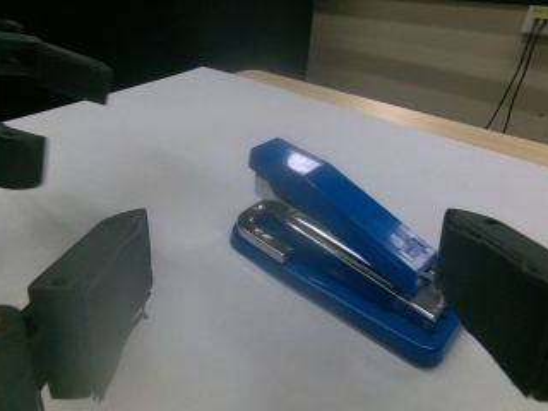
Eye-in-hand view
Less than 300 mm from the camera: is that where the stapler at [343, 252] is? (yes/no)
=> yes
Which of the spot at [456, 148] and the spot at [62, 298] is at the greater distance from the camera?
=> the spot at [456, 148]
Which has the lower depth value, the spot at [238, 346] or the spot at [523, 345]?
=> the spot at [523, 345]
